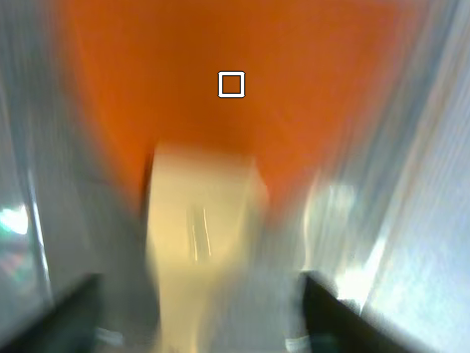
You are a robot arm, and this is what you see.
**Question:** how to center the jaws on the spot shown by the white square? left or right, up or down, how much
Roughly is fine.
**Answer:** right 1 centimetre, then up 5 centimetres

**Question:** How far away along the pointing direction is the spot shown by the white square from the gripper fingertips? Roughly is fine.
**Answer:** roughly 5 centimetres

